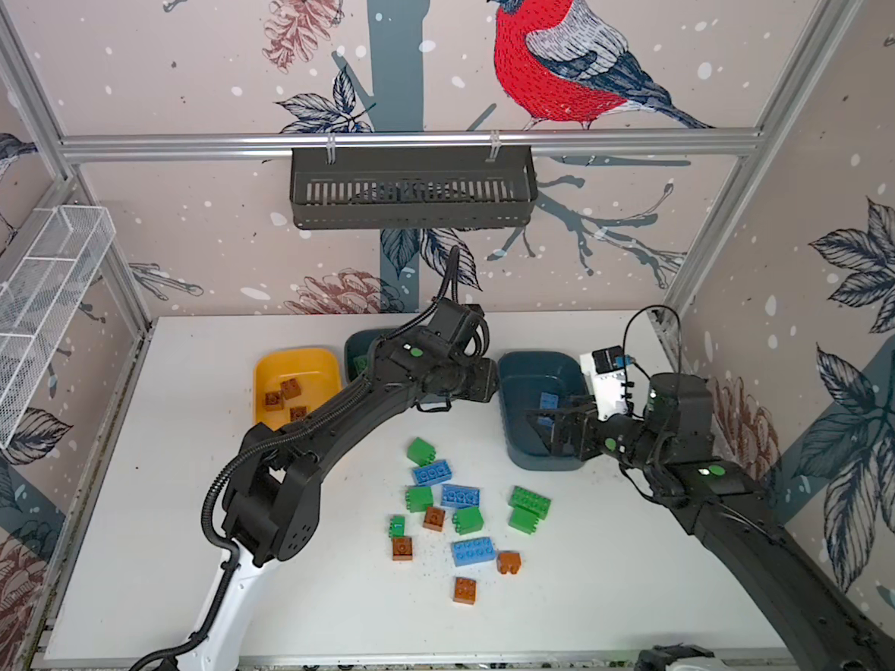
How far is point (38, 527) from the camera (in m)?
0.918
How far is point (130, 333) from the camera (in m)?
1.277
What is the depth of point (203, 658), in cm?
62.8
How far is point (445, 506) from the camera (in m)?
0.946
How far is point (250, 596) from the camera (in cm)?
61.9
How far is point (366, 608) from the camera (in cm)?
84.6
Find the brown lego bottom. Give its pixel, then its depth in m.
(465, 590), 0.839 m
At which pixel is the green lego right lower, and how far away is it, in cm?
(521, 518), 93.2 cm
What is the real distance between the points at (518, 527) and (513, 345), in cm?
41.7
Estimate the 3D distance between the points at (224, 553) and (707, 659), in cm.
57.2
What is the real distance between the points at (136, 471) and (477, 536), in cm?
62.2
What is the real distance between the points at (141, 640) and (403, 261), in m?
0.842
